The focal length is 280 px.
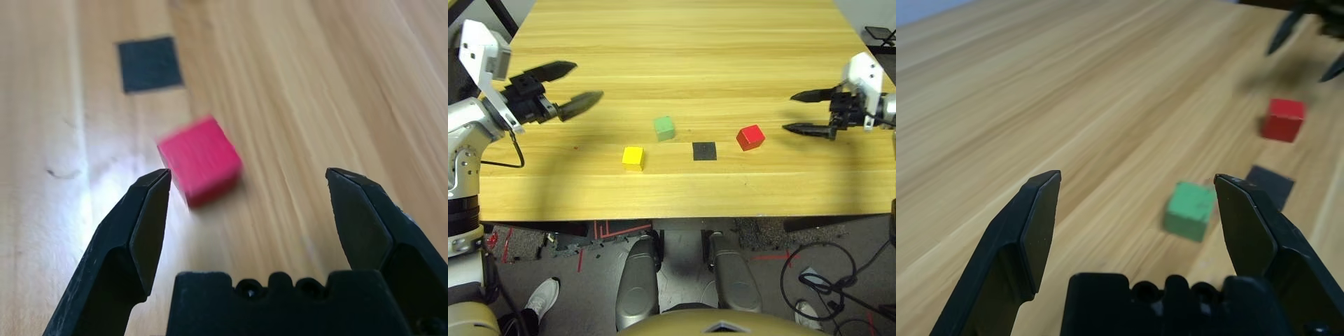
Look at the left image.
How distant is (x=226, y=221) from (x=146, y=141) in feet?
0.27

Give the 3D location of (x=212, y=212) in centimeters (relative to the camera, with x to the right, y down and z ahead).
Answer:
(-0.5, 3.1, 18.9)

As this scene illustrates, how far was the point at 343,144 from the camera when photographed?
0.21 metres

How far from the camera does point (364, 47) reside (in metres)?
0.25

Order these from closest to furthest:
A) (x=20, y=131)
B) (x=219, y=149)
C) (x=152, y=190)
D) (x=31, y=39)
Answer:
(x=152, y=190)
(x=219, y=149)
(x=20, y=131)
(x=31, y=39)

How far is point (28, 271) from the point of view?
0.547 feet

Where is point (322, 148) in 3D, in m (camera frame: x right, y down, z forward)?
(0.079, -0.014, 0.212)

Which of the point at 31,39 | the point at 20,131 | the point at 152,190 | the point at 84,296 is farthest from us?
the point at 31,39

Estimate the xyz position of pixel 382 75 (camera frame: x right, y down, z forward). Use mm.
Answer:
(145, -82, 242)

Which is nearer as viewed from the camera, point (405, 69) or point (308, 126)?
point (308, 126)

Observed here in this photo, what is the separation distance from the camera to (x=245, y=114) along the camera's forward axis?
0.22 metres

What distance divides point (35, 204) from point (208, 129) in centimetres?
12.6

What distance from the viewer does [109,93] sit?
0.699 ft

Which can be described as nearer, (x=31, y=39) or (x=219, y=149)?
(x=219, y=149)

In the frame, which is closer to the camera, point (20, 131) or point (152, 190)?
point (152, 190)

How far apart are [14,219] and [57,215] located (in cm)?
2.6

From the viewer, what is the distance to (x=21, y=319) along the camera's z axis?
0.16 m

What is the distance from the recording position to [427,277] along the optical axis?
0.225ft

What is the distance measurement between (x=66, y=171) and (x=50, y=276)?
0.222 feet

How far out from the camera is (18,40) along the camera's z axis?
222 millimetres

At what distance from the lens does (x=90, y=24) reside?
23.3 centimetres

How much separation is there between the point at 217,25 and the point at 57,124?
15.8 cm

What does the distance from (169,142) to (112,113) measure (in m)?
0.07
